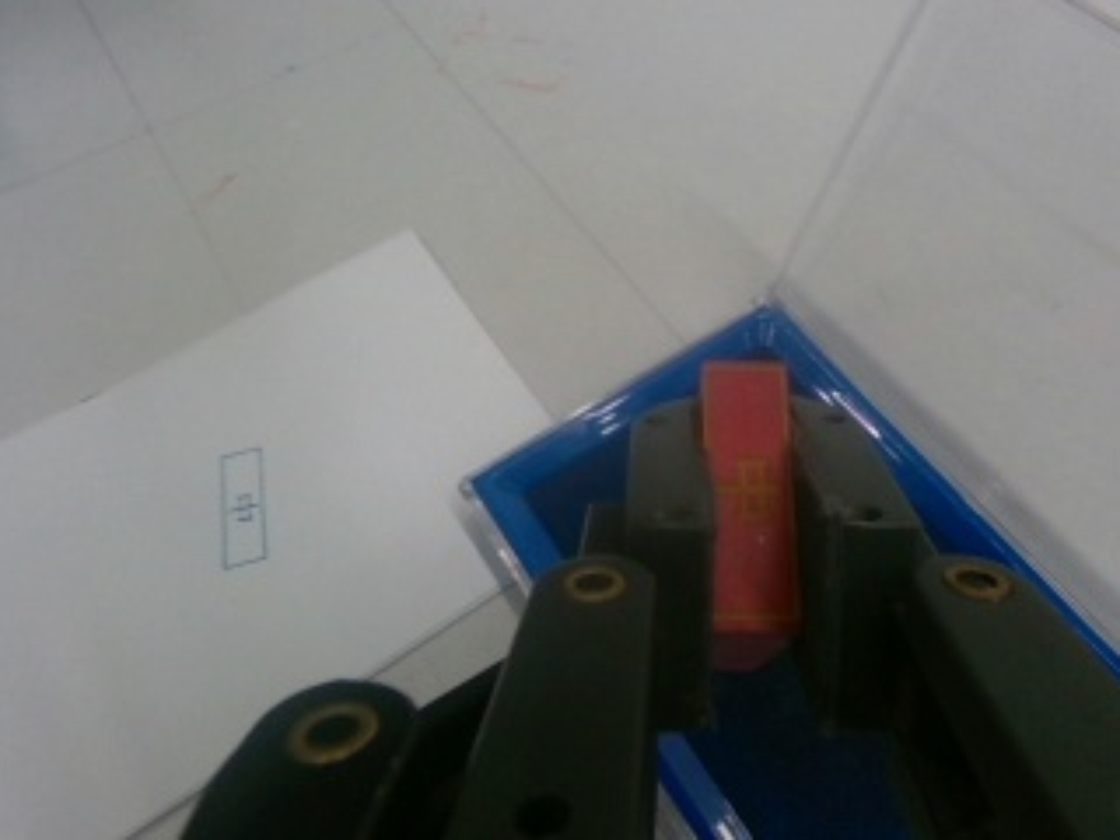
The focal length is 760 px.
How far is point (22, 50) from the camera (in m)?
0.267
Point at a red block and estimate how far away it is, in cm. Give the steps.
Location: (747, 393)
Endpoints: (743, 364), (759, 668)
Size in the image = sqrt((759 - 743)^2 + (668 - 364)^2) = 304 px
Physical size ≈ 3.9 cm
Distance = focal length * physical size / size in the image = 760 * 3.9 / 304 = 9.8 cm
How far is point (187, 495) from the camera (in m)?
0.180
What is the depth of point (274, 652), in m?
0.161
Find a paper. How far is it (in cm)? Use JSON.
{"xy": [201, 547], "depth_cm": 17.4}
